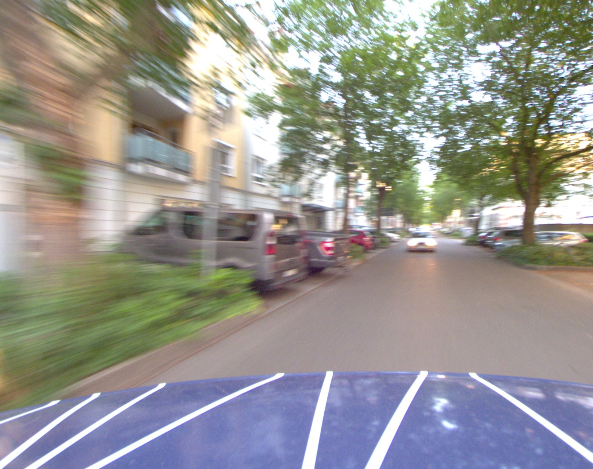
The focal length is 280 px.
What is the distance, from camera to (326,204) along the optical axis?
91.9 ft

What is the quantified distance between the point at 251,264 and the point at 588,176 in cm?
1922

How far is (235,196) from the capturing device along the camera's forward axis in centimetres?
1518

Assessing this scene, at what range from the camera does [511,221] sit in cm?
3616

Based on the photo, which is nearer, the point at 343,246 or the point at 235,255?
the point at 235,255

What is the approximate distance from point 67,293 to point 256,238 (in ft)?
9.86

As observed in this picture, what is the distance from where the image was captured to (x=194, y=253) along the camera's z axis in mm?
6238

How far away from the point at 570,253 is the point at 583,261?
3.46 feet

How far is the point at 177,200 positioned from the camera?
11983mm

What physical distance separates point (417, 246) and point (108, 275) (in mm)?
17453

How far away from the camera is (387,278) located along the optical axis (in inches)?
364

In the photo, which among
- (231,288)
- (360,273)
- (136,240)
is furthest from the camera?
(360,273)

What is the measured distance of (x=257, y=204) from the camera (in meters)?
17.0

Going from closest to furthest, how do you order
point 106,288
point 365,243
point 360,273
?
point 106,288 < point 360,273 < point 365,243

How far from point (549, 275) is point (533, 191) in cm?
470

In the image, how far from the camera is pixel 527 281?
8.40m

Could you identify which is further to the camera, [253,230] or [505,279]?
[505,279]

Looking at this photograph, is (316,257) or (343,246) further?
(343,246)

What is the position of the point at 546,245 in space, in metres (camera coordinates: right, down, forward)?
(13.53, 0.57, 13.59)

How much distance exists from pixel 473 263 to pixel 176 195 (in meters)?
13.6

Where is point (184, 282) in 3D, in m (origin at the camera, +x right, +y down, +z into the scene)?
(-2.01, 0.88, 5.40)

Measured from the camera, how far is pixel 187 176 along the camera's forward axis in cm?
1208

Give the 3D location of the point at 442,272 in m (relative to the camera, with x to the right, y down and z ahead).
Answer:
(5.56, 1.44, 9.99)
